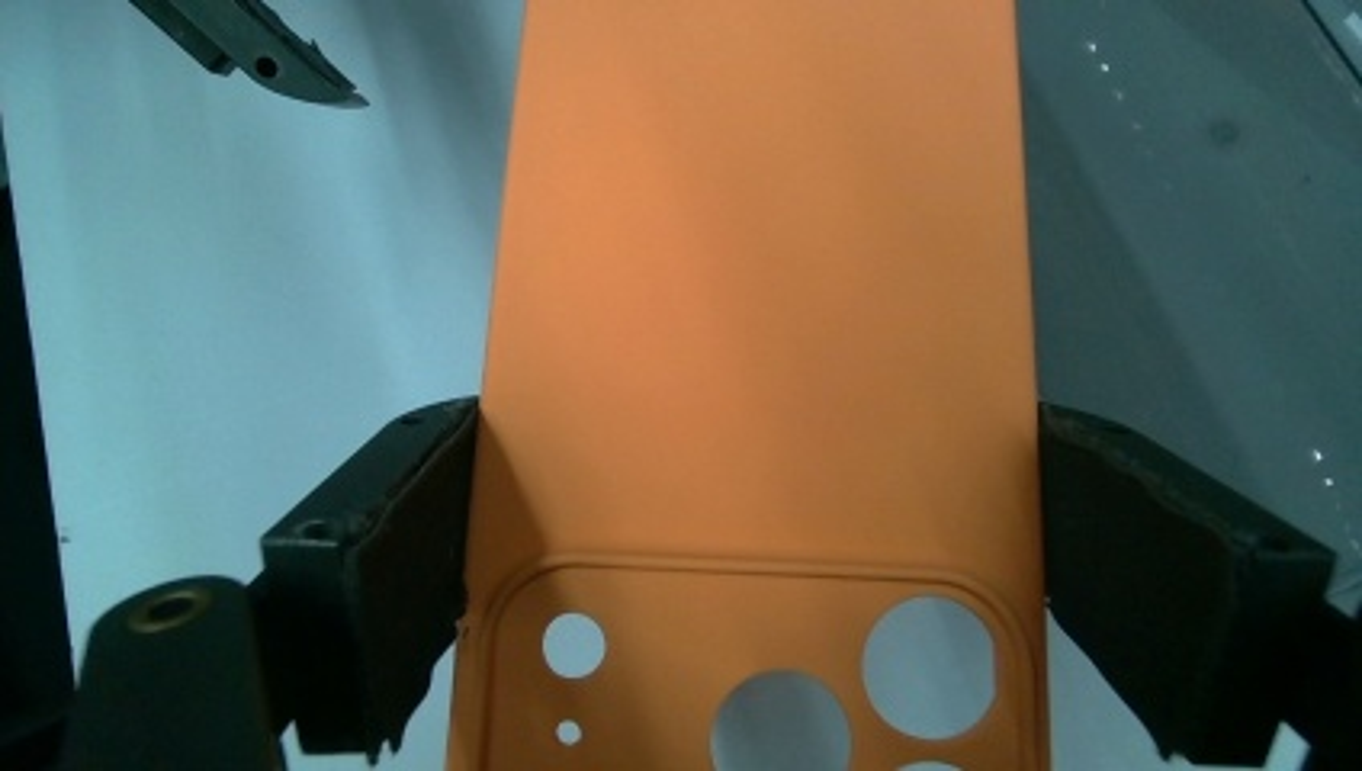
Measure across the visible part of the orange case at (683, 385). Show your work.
True span ≈ 6.5 cm
Edge pixels: (486, 385), (1032, 385)
Apparent span = 1032 - 486 = 546 px
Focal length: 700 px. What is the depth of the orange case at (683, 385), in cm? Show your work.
Depth = focal length × true span / apparent span = 700 × 6.5 / 546 = 8.3 cm
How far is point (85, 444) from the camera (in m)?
0.175
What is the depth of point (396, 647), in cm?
6.5
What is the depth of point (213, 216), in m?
0.190
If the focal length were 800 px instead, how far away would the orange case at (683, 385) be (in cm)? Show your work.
Depth = focal length × true span / apparent span = 800 × 6.5 / 546 = 9.5 cm
